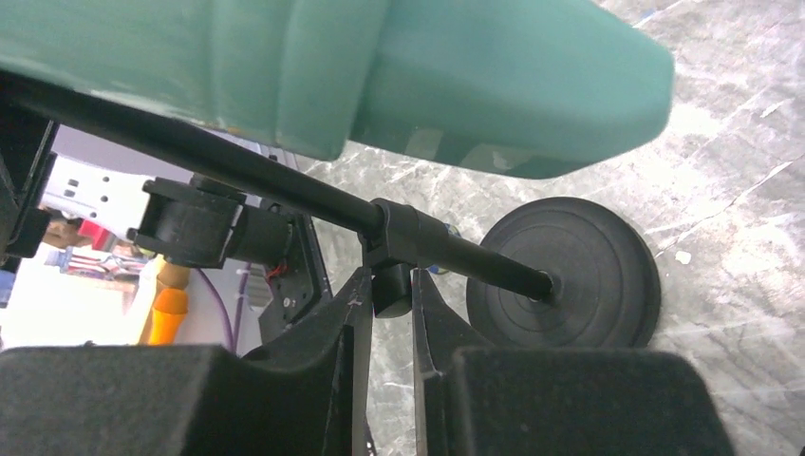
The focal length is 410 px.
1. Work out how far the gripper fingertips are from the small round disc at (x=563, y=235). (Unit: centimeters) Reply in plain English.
Distance from the claw tips to the small round disc at (x=563, y=235) is estimated at 14.1 cm.
